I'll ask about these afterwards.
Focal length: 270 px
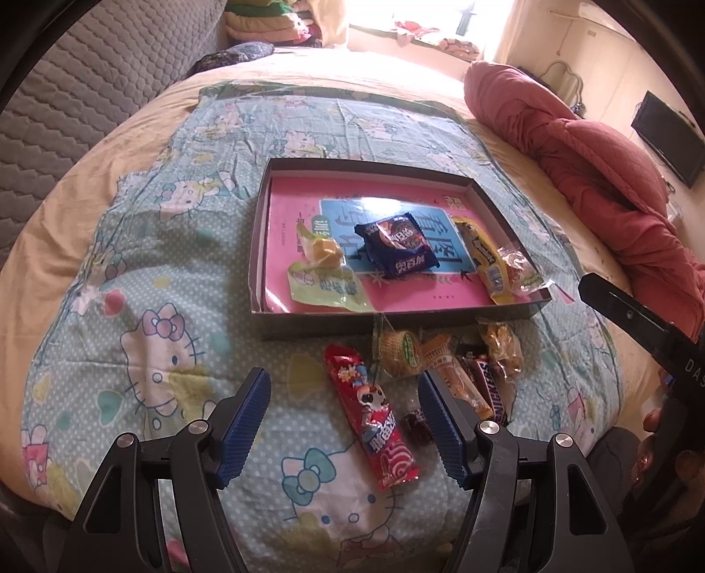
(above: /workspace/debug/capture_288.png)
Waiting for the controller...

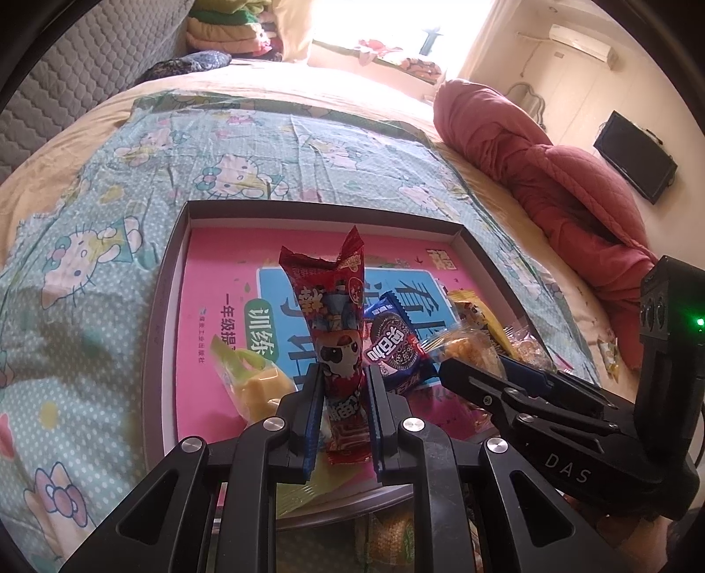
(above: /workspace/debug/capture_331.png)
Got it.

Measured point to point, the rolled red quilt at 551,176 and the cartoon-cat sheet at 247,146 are 70.6 cm apart.
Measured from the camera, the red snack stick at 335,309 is 10.3 cm away.
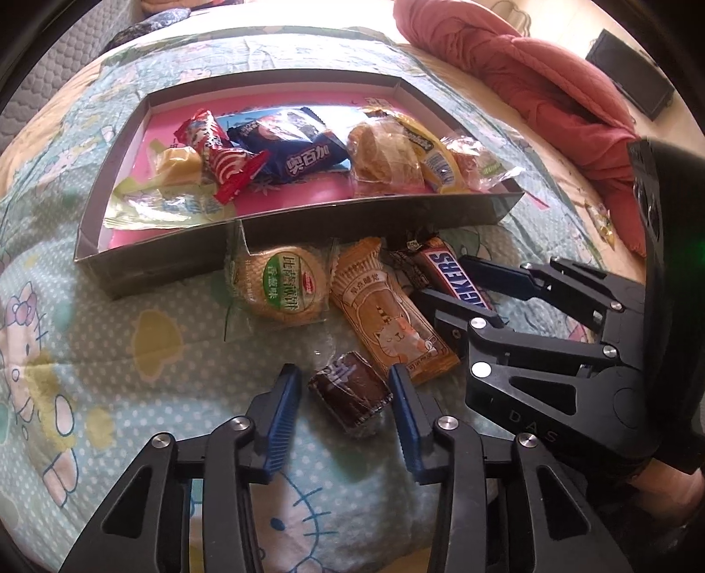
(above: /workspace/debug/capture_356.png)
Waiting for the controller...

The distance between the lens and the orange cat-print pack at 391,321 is 12.1 cm.
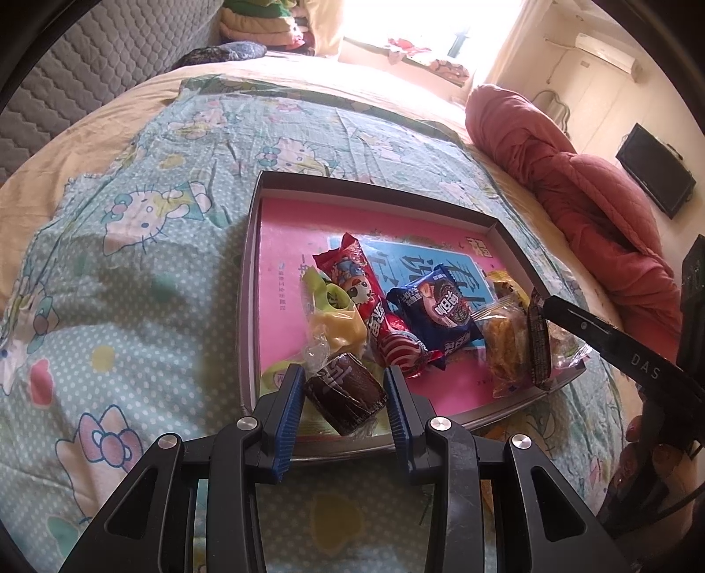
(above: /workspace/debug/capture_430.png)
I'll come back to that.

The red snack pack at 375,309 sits 16.3 cm from the camera.
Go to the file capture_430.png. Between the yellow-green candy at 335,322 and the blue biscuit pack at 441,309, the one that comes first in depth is the yellow-green candy.
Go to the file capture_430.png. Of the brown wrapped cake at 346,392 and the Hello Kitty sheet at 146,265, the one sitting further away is the Hello Kitty sheet.
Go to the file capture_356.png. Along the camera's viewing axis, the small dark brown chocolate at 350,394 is 10.4 cm out.
